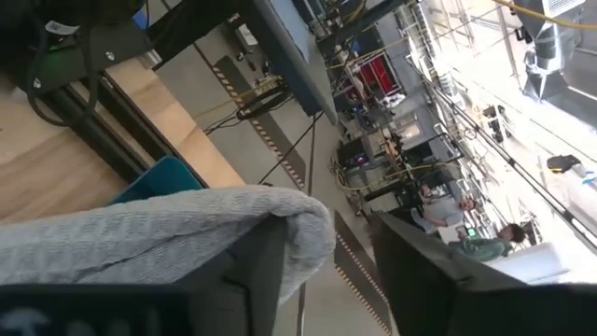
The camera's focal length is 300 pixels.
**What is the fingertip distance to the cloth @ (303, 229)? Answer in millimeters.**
12mm

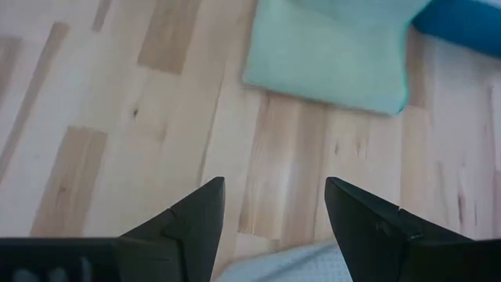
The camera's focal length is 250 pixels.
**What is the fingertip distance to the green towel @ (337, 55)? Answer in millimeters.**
248mm

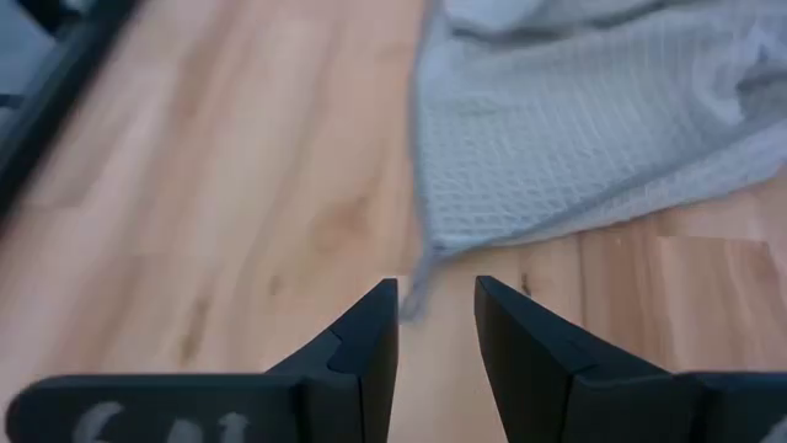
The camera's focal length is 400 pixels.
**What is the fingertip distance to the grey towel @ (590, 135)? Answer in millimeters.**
148mm

